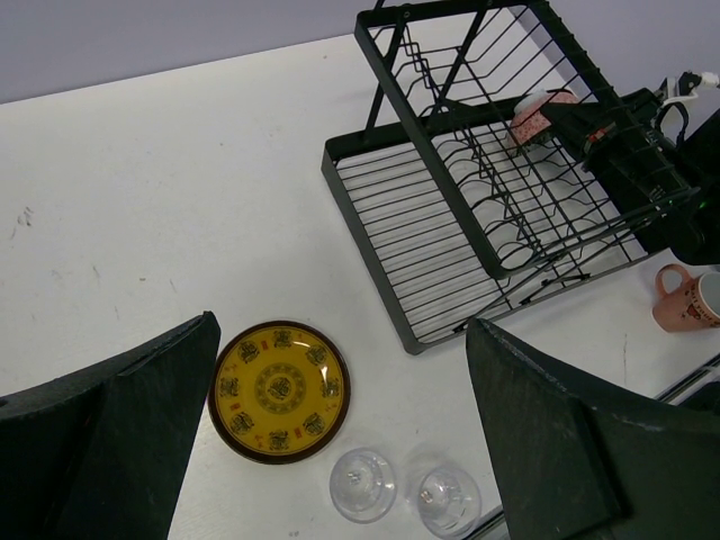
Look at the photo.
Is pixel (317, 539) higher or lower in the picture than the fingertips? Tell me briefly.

Pixel (317, 539) is lower in the picture.

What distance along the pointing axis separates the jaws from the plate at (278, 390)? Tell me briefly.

Looks like 12.6 cm.

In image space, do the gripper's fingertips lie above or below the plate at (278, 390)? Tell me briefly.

In the image, the gripper's fingertips are above the plate at (278, 390).

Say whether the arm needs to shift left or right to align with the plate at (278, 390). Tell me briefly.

Left, as far as I can tell.

